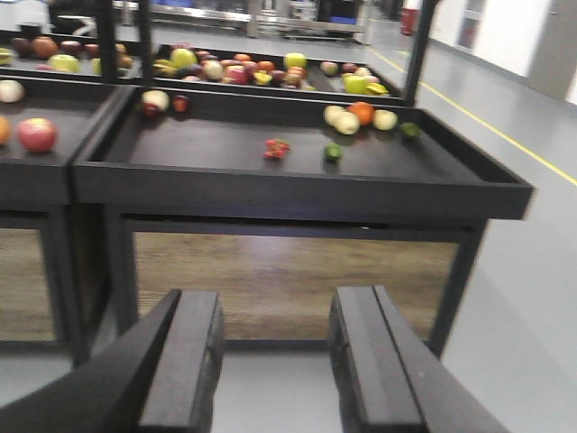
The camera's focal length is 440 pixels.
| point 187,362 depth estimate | 95 millimeters |
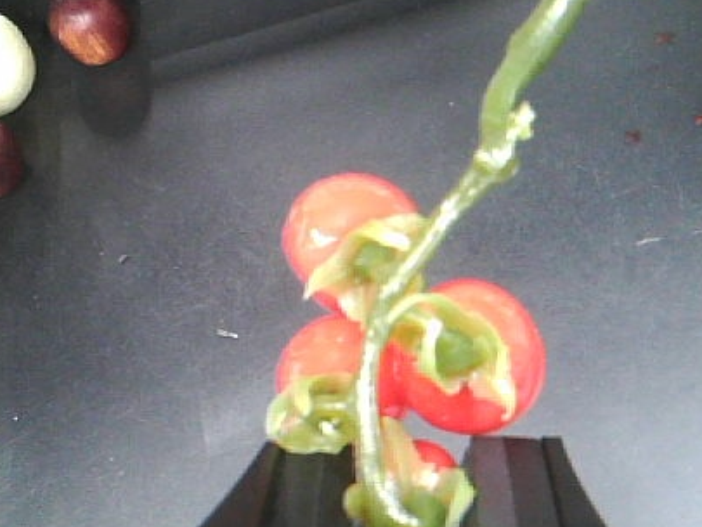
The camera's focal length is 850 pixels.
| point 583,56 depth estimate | 616 millimeters |
